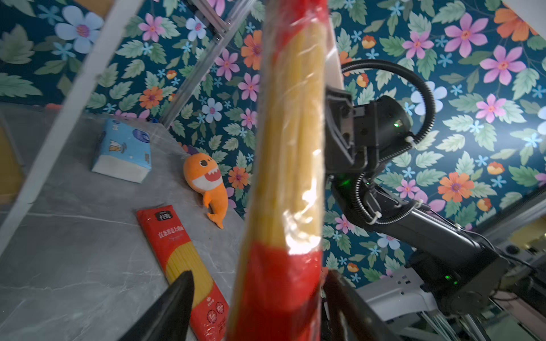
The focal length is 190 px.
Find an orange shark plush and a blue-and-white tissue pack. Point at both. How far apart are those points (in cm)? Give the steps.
Orange shark plush: at (202, 171), depth ≈ 56.8 cm
Blue-and-white tissue pack: at (124, 158), depth ≈ 41.5 cm
Difference in the image plane ≈ 12.4 cm
Depth difference = 56.8 − 41.5 = 15.3 cm
Distance = √(difference in the image plane² + depth difference²) = √(12.4² + 15.3²) = 19.7 cm
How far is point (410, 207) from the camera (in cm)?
27.0
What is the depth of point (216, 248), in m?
0.522
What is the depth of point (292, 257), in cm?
7.2
